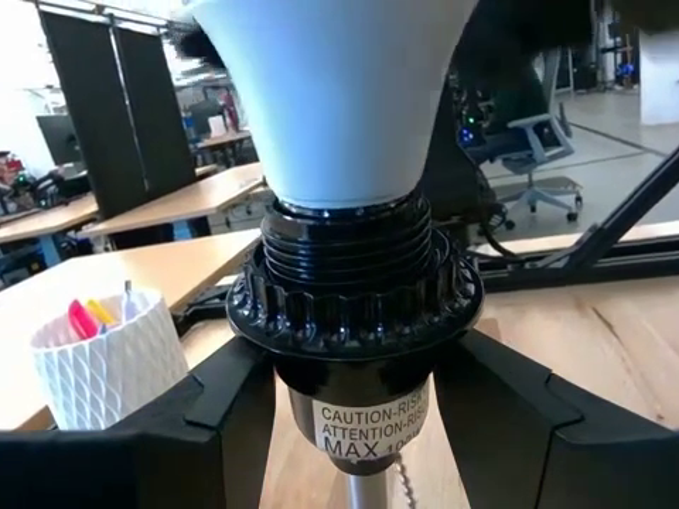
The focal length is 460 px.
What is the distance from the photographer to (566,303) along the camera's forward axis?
1.641 ft

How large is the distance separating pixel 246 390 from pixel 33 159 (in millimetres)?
5010

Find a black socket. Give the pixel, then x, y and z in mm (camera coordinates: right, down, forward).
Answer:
(351, 306), at (2, 9, 79)

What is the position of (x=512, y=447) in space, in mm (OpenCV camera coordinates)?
(26, 30, 71)

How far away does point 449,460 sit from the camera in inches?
12.72

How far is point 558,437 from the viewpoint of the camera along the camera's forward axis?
0.195 ft

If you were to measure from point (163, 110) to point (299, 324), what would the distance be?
325.4 cm

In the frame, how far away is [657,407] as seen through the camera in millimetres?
331

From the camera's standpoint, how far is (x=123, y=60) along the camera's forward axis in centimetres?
262.2

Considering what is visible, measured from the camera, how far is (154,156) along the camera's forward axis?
2.840 meters

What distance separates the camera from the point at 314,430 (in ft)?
0.317

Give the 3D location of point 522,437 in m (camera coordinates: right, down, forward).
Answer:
(0.027, 0.027, 0.068)

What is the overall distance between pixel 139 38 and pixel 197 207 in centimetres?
136.8

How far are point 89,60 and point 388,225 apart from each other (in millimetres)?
2830

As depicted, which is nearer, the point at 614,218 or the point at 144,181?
the point at 614,218

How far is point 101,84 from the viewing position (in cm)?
242.3

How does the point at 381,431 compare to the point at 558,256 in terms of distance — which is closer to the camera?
the point at 381,431

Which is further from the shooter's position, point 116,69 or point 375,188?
point 116,69
